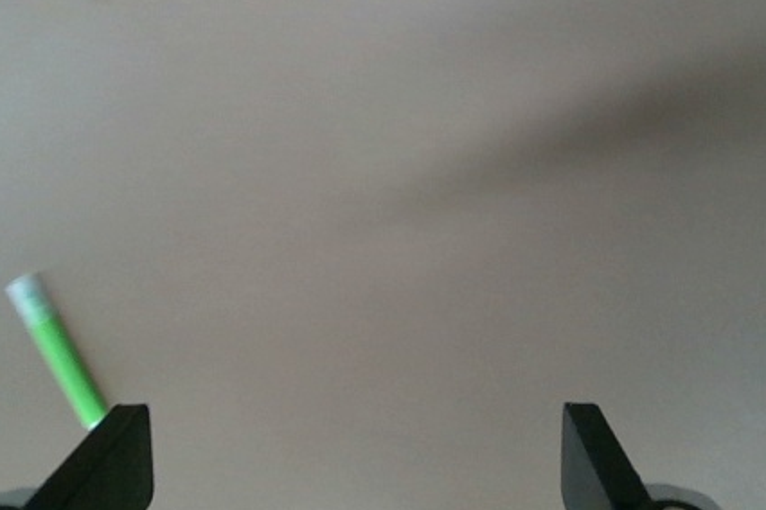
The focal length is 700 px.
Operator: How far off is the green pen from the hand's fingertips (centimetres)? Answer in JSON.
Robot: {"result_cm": 43.7}
